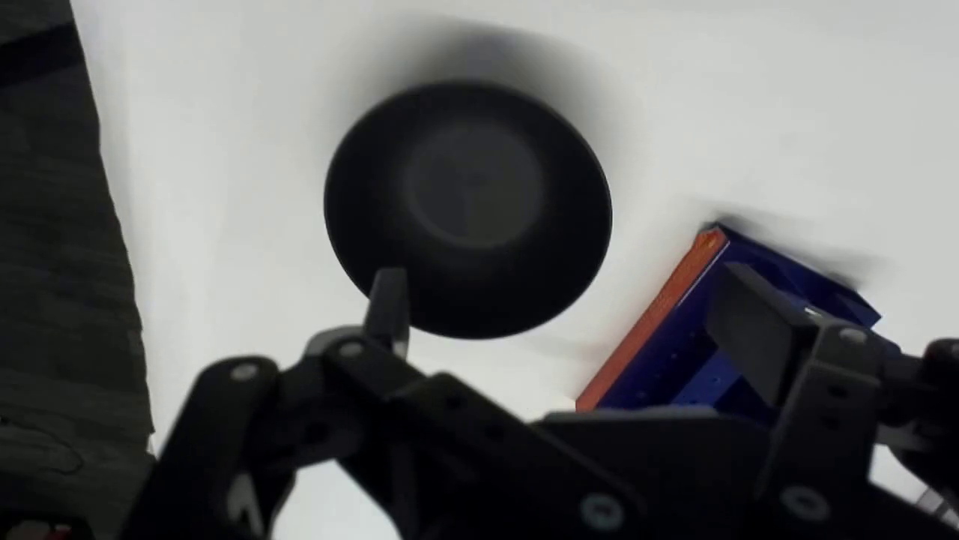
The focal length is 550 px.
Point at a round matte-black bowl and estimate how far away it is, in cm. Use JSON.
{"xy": [471, 188], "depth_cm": 39.0}
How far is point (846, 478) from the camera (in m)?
0.08
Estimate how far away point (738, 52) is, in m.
0.35
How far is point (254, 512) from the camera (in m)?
0.08
